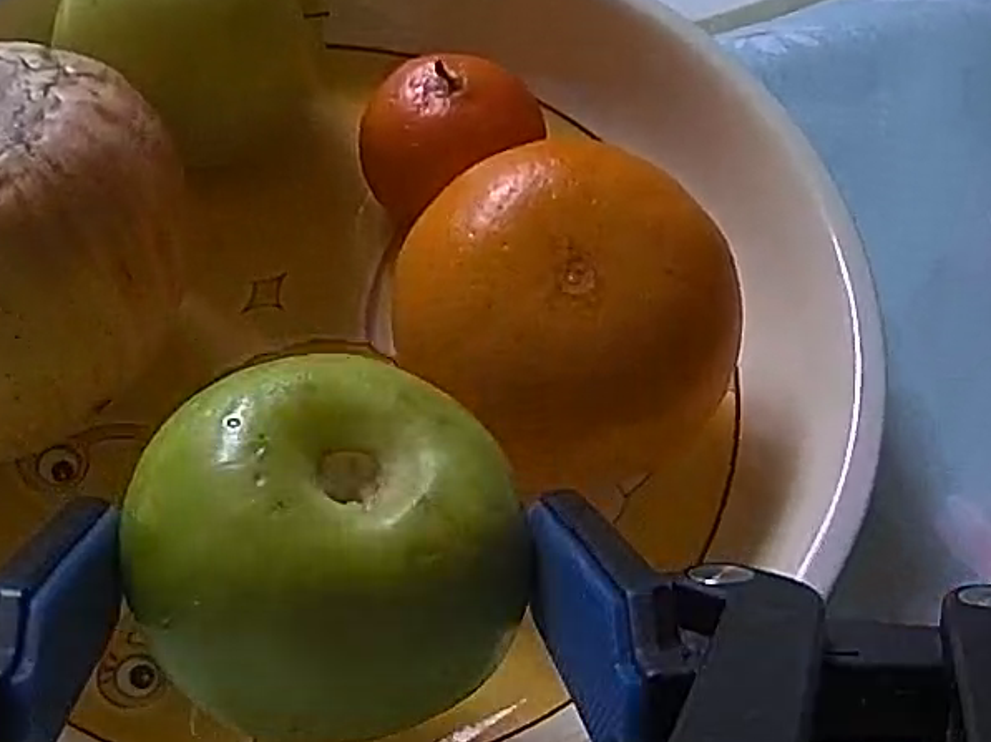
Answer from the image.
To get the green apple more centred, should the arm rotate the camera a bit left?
yes
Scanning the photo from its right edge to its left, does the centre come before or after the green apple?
before
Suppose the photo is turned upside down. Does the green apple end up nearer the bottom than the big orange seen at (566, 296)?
no
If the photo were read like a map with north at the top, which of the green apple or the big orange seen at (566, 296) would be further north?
the big orange
